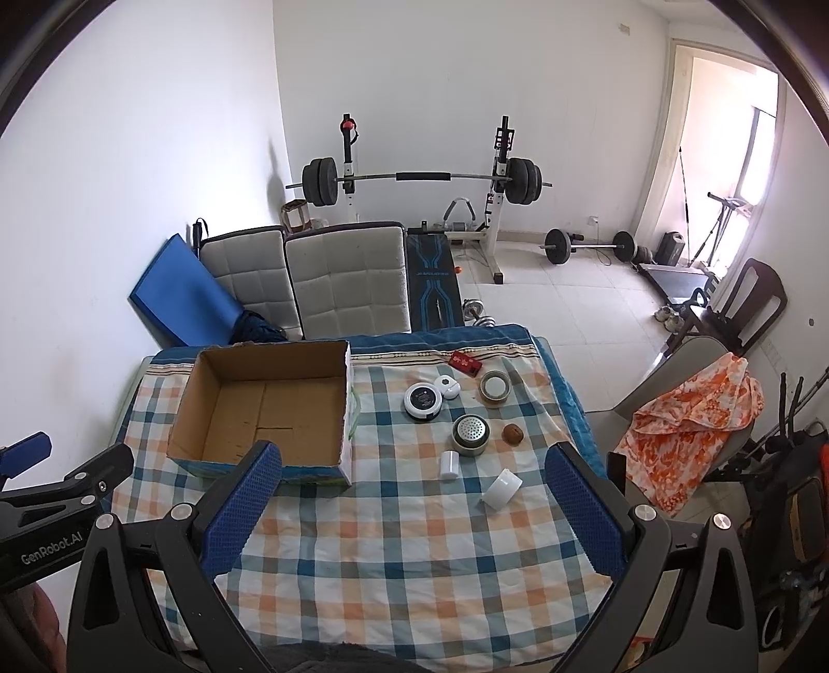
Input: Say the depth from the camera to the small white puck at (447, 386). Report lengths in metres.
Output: Around 0.644 metres
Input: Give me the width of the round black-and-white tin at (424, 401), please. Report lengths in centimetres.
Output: Around 8.0 centimetres
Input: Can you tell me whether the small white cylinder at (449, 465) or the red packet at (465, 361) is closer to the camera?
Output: The small white cylinder
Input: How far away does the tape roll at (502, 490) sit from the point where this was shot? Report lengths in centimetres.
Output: Around 46.4 centimetres
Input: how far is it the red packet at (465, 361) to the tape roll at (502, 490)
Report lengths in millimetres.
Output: Around 303 millimetres
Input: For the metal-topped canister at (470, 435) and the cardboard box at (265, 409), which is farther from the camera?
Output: The cardboard box
